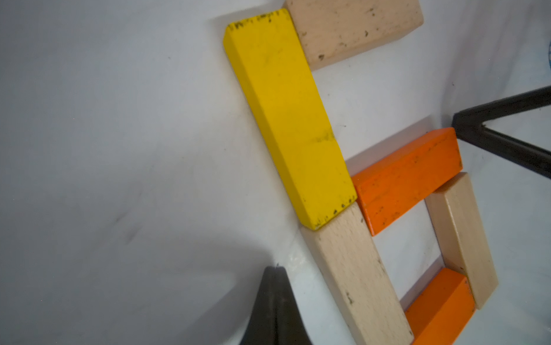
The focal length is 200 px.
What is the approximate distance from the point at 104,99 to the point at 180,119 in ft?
0.085

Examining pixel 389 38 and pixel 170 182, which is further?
pixel 389 38

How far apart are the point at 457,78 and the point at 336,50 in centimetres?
12.4

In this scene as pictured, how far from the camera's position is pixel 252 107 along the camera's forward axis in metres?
0.087

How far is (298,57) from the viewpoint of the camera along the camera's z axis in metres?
0.085

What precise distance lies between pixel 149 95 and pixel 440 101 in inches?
7.13

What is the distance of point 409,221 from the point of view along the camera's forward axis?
0.134 metres

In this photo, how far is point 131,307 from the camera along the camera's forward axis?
77 mm

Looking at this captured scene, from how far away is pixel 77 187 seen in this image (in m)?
0.070

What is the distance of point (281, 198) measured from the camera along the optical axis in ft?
0.326

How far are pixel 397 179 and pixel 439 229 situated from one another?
66 millimetres

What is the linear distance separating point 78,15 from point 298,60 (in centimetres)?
8.2

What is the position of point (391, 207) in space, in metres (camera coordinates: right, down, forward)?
(0.063, 0.018, 0.109)

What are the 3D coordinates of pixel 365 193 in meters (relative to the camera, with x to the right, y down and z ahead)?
(0.046, 0.010, 0.102)

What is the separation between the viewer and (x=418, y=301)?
13.6 centimetres

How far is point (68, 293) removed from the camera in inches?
2.77

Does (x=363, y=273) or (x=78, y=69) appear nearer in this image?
(x=78, y=69)

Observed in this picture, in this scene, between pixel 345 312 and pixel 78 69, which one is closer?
pixel 78 69

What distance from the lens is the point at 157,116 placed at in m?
0.078

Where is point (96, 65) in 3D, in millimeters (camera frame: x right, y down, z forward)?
(-65, -36, 71)

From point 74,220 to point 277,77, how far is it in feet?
0.297
